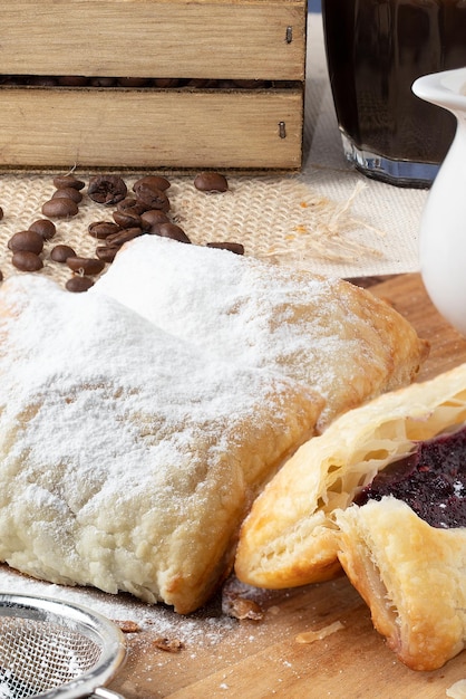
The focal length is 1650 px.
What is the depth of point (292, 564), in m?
0.417
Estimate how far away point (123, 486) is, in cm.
42.8
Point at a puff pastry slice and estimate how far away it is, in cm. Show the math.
Position in the image: (269, 319)
Edge pixels: (112, 266), (416, 370)
Span in the image = √((416 − 112)² + (370 − 266)²) = 321 px
Actual span ≈ 9.5 cm
Depth = focal length × actual span / span in the image = 1650 × 9.5 / 321 = 48.8 cm
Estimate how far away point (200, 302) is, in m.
0.488
